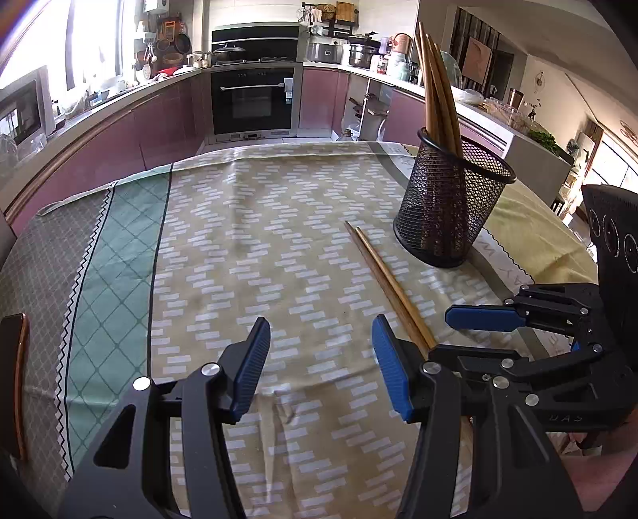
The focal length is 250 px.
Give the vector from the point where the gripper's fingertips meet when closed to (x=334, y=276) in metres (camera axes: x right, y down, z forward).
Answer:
(0.011, -0.022, 0.050)

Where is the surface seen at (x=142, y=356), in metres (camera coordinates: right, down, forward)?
(-0.114, 0.062, 0.118)

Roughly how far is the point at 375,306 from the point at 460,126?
2.969ft

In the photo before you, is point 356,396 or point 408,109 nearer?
point 356,396

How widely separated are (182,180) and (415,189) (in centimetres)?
24.3

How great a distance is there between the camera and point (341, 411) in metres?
0.116

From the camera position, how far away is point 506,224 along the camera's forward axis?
26.5 centimetres

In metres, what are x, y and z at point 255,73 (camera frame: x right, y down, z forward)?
(-0.568, -1.622, 1.648)

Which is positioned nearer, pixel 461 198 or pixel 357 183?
pixel 461 198

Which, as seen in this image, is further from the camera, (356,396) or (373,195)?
(373,195)

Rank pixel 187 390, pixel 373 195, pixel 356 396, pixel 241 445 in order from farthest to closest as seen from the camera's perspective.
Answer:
pixel 373 195
pixel 356 396
pixel 241 445
pixel 187 390

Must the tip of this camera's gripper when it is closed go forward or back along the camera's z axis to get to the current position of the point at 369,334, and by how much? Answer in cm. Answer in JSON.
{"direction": "forward", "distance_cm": 2.1}

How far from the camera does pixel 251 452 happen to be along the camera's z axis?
0.094 m

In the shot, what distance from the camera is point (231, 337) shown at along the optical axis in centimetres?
13.9

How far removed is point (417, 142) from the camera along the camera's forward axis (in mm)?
1013

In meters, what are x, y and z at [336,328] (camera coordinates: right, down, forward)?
(0.010, 0.044, 0.152)

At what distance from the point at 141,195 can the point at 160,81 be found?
1214 mm

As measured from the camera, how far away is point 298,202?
23.9 centimetres

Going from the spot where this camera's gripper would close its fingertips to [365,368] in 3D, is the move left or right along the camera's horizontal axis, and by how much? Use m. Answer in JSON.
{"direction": "right", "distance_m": 0.027}

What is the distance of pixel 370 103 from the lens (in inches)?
57.18

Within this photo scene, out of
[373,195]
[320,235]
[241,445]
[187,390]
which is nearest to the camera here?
[187,390]

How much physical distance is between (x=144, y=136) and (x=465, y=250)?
121.1 centimetres

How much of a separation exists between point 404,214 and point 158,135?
1.297m

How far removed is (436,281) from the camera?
0.186 metres

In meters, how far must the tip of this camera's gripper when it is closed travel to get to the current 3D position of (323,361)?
0.026

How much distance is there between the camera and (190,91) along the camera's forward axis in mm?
1343

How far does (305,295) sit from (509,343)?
0.566ft
